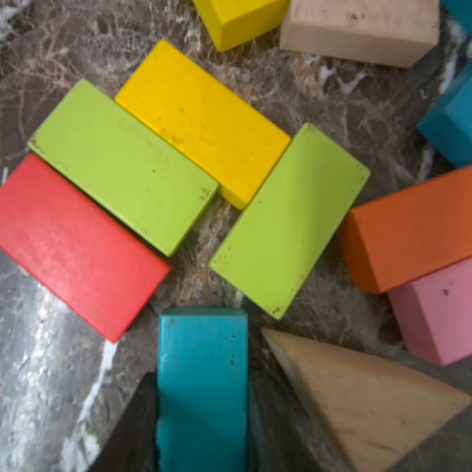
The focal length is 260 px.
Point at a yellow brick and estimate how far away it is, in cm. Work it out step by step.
Location: (202, 122)
Endpoints: (135, 71), (267, 175)
Apparent size = sqrt((267 - 135)^2 + (175 - 71)^2) = 168 px
Actual size ≈ 5.9 cm
Distance = focal length * actual size / apparent size = 260 * 5.9 / 168 = 9.1 cm
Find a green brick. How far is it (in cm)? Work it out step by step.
Location: (123, 168)
Endpoints: (53, 111), (195, 221)
Apparent size = sqrt((195 - 53)^2 + (221 - 111)^2) = 180 px
Actual size ≈ 6.0 cm
Distance = focal length * actual size / apparent size = 260 * 6.0 / 180 = 8.7 cm
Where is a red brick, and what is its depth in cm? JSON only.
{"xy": [73, 249], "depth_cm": 8.7}
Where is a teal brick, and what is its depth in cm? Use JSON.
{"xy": [202, 359], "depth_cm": 8.4}
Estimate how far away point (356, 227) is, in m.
0.094
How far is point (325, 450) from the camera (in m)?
0.101
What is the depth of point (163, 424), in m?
0.082
